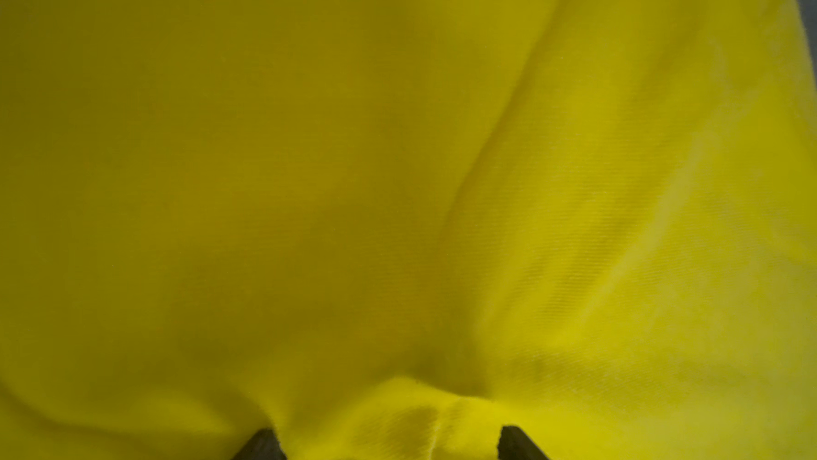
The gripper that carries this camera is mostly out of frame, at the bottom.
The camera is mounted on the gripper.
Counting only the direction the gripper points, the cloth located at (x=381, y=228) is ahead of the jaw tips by 2 centimeters.
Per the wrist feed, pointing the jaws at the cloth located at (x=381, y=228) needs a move up.
